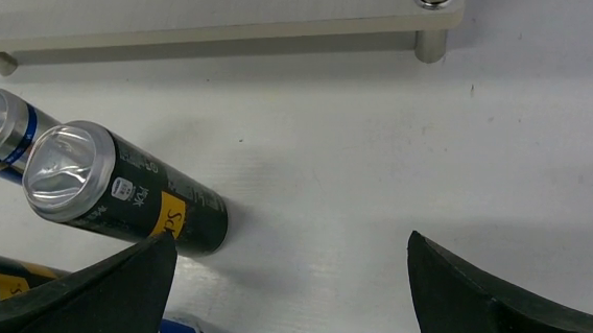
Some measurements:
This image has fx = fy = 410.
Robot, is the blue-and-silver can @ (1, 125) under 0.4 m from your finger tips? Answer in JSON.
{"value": true}
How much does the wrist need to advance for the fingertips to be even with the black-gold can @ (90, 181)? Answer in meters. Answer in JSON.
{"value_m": 0.051}
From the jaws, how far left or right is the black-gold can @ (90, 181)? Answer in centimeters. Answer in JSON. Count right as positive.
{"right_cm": -10.0}
